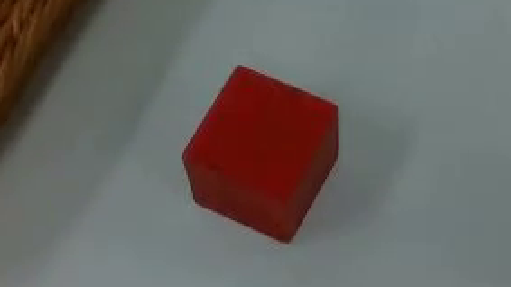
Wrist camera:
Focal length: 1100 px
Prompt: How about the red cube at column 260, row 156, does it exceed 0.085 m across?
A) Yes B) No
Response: B

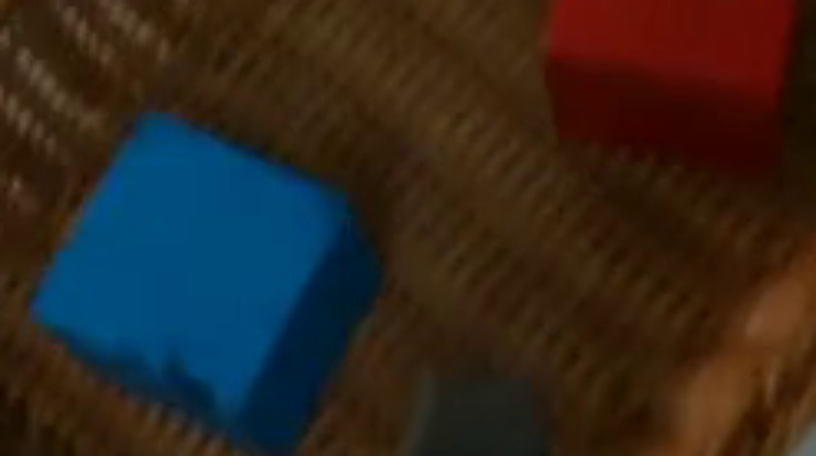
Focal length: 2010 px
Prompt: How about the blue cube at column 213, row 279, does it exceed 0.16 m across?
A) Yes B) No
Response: B

